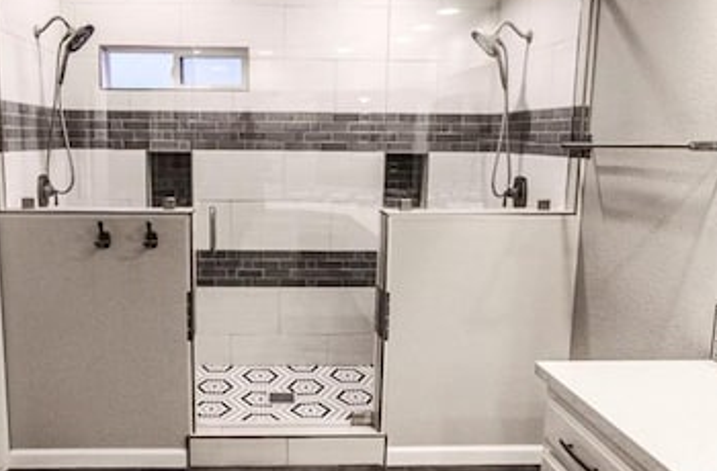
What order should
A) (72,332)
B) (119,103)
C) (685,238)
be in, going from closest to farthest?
(685,238) < (72,332) < (119,103)

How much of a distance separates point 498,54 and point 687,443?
99.8 inches

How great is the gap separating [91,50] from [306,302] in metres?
1.84

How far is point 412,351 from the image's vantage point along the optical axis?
121 inches

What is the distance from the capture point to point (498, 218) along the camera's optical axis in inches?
120

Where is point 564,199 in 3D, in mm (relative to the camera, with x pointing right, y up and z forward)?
(927, 164, 3172)

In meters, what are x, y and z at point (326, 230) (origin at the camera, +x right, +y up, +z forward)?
(-0.19, 0.03, 3.87)

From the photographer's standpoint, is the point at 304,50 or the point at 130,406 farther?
the point at 304,50

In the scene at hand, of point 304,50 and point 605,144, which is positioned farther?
point 304,50

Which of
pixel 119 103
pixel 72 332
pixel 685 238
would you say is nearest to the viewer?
pixel 685 238

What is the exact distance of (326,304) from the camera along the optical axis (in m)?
3.92

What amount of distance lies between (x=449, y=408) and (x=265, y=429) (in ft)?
2.81

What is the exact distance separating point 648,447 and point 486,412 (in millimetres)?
1650

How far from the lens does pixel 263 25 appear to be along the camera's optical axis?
141 inches

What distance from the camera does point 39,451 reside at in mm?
2882

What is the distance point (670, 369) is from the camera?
2.12 metres

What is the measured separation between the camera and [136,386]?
2908 mm

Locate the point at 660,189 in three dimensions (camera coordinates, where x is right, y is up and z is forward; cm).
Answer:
(105, 16, 248)

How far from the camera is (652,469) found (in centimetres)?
153

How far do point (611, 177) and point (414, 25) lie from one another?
141 cm

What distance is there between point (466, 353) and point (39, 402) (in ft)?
6.35

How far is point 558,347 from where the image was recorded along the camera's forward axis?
317cm

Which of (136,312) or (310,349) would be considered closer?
(136,312)
